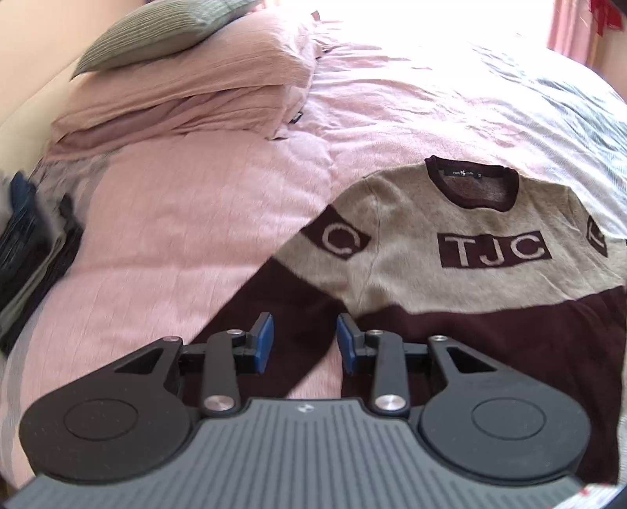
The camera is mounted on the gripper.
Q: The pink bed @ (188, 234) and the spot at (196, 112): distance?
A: Looks like 0.279 metres.
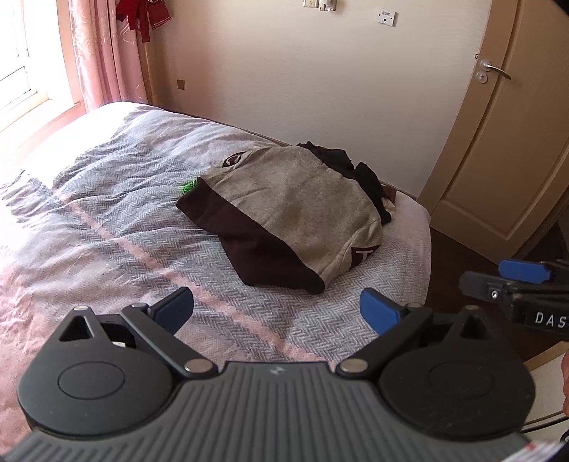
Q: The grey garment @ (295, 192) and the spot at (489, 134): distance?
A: Looks like 1.254 metres.
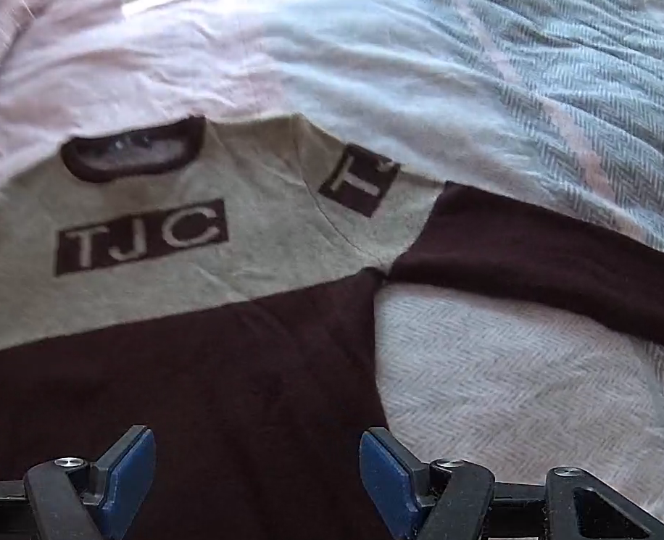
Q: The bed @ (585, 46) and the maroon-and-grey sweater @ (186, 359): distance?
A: Looks like 0.604 metres.
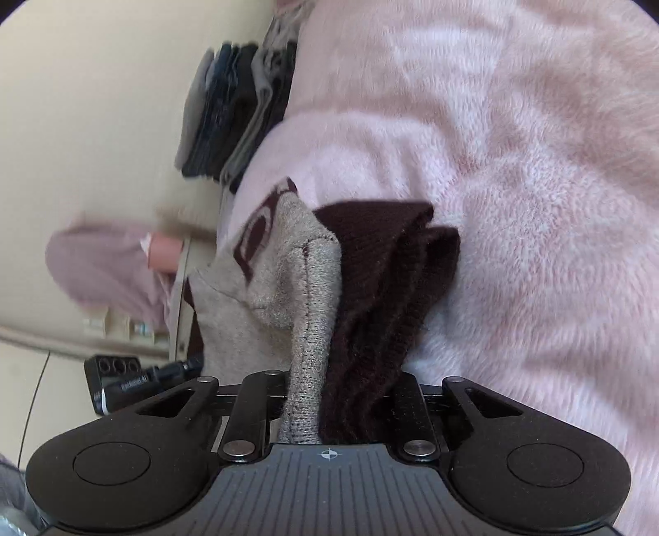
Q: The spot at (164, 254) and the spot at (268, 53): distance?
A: Looks like 0.801 metres.
